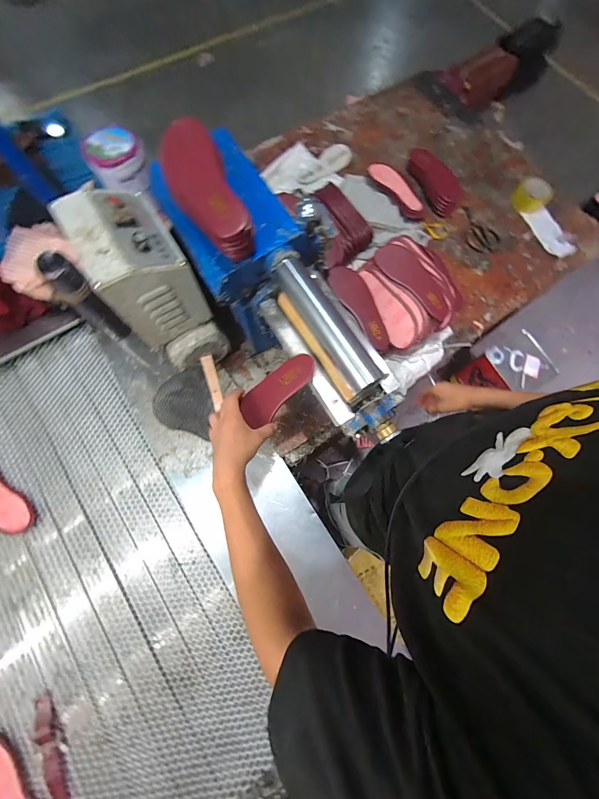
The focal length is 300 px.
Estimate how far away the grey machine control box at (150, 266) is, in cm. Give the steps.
Edge pixels: (86, 186), (194, 364)
Real size ≈ 41.4 cm
Apparent size = √((194 − 86)² + (364 − 186)²) = 208 px
Distance = focal length × real size ÷ apparent size = 300 × 41.4 ÷ 208 = 59.7 cm
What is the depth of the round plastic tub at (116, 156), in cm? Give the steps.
Edge pixels: (115, 126), (115, 190)
Real size ≈ 16.3 cm
Apparent size = 190 − 126 = 64 px
Distance = focal length × real size ÷ apparent size = 300 × 16.3 ÷ 64 = 76.4 cm
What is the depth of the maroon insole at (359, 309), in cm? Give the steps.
Edge pixels: (330, 269), (390, 349)
Real size ≈ 24.0 cm
Apparent size = √((390 − 330)² + (349 − 269)²) = 100 px
Distance = focal length × real size ÷ apparent size = 300 × 24.0 ÷ 100 = 72.0 cm
